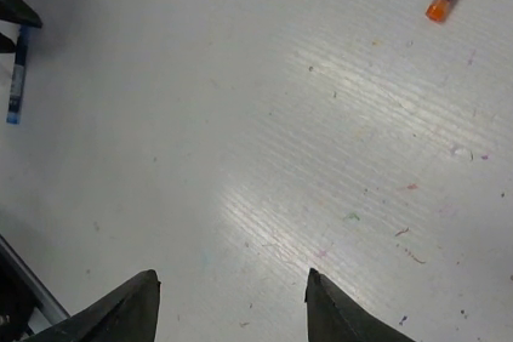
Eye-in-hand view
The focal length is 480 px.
**gripper has to go left to reach the blue pen located at (17,80)? Return a boolean.**
true

**How far is the blue pen located at (17,80) from where the picture was taken? (Unit: cm)**
47

